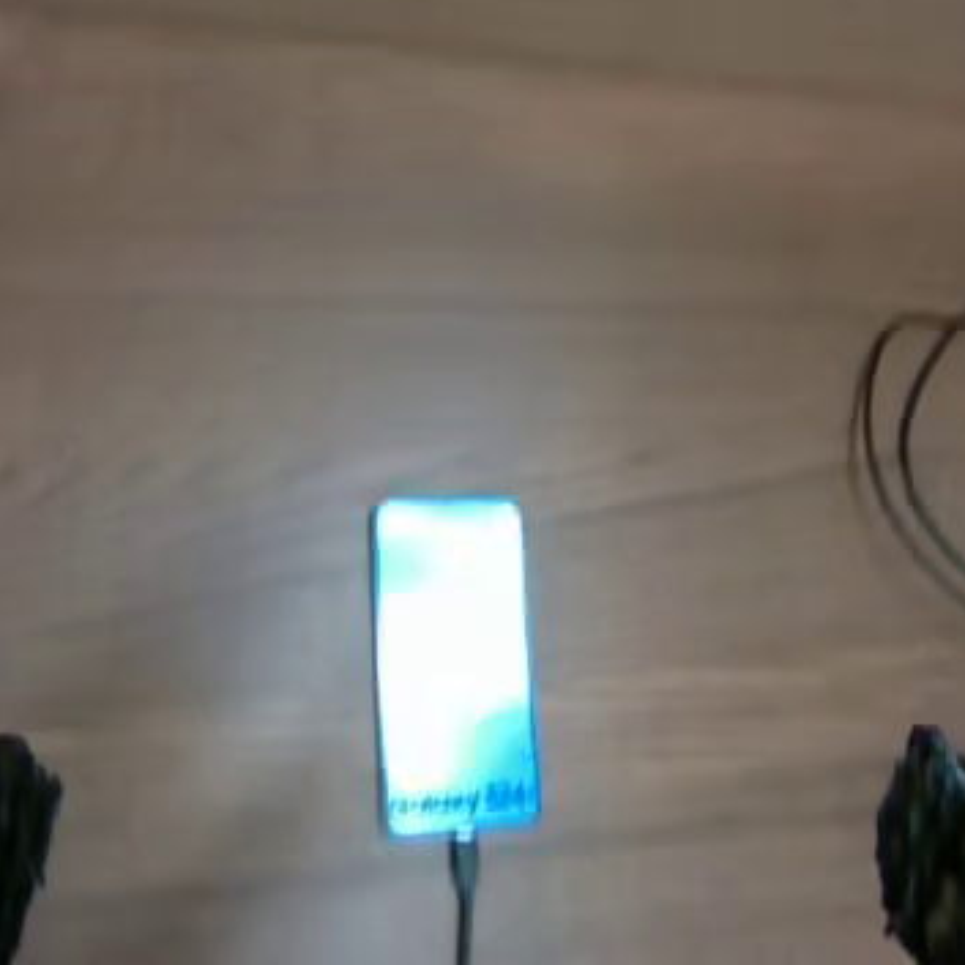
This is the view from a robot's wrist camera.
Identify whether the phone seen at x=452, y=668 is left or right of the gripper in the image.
left
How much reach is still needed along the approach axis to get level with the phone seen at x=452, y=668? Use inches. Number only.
10.9
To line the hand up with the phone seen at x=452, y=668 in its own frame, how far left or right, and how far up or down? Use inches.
left by 0.5, down by 8.0
